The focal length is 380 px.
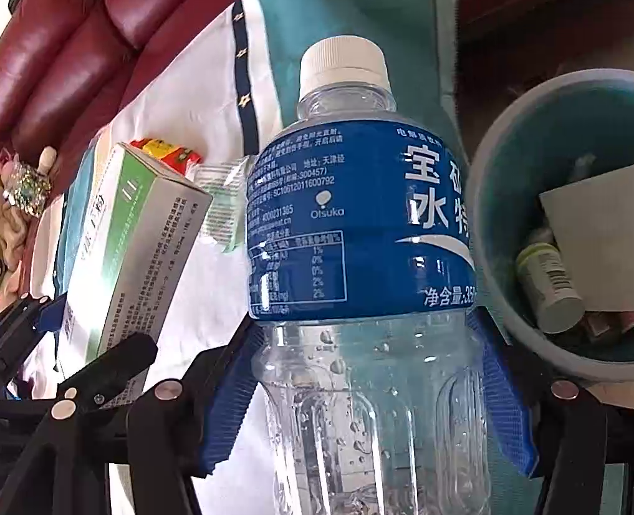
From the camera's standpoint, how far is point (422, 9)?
382 mm

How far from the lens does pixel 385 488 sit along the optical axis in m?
0.083

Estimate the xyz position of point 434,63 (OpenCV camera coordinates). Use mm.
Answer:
(139, -236, 409)

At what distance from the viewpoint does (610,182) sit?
266 millimetres

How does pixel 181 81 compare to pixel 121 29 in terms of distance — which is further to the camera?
pixel 121 29

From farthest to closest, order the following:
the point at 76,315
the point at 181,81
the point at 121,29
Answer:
1. the point at 121,29
2. the point at 181,81
3. the point at 76,315

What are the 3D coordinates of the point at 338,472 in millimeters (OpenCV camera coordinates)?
(4, 55, 87)

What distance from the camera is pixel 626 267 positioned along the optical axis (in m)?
0.266

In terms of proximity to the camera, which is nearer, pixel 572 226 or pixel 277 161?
pixel 277 161

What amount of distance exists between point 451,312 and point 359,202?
0.034m

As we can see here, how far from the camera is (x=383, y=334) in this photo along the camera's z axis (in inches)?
3.34

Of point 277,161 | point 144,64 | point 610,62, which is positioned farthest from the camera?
point 144,64

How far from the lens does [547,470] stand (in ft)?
0.187

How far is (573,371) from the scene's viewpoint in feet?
0.617

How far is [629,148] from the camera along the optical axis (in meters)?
0.256

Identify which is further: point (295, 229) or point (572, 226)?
point (572, 226)

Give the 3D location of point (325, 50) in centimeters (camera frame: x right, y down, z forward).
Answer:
(0.1, -6.7, 11.2)

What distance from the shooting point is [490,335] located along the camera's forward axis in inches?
3.61

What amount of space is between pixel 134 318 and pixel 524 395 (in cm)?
16.1

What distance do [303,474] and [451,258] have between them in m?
0.069

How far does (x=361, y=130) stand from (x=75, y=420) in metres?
0.098

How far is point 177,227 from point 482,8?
1.490 feet

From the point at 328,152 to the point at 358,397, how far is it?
58mm
